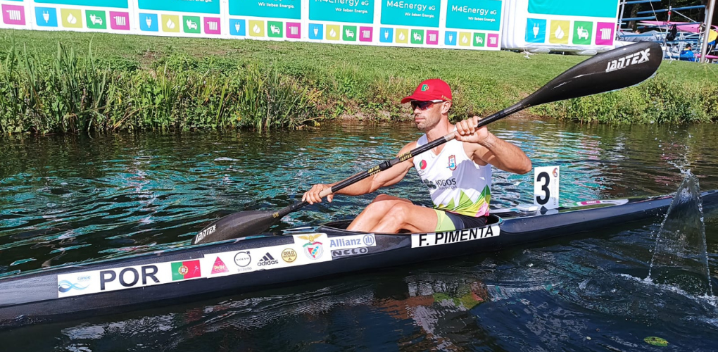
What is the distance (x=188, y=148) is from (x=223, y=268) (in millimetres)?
6140

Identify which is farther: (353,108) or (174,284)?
(353,108)

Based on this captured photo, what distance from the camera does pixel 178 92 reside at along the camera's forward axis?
11.5 m

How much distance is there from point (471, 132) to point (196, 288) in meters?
2.56

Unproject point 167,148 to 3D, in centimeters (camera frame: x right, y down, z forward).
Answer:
(-348, -49, 988)

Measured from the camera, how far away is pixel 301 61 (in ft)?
52.9

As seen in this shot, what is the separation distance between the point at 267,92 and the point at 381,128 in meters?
3.16

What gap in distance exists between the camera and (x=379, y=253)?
16.1 ft

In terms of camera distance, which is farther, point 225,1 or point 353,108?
point 225,1

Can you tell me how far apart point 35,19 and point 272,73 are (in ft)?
30.3

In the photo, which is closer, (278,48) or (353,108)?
(353,108)

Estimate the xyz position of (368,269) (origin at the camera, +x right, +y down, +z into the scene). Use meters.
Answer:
(0.09, 0.85, 4.95)

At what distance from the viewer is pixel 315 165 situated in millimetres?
9047

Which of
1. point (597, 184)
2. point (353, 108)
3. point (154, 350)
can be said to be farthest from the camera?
point (353, 108)

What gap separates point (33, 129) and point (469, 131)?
9314 millimetres

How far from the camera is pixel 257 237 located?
4637 millimetres

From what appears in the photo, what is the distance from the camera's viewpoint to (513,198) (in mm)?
7422

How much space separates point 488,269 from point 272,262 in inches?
80.6

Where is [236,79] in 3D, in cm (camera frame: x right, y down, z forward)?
(-266, -211, 1187)

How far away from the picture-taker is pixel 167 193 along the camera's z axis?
7008mm

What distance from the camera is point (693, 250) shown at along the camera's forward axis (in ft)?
18.5

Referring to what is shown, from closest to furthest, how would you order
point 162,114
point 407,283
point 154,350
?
point 154,350
point 407,283
point 162,114

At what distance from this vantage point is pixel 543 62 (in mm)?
20391
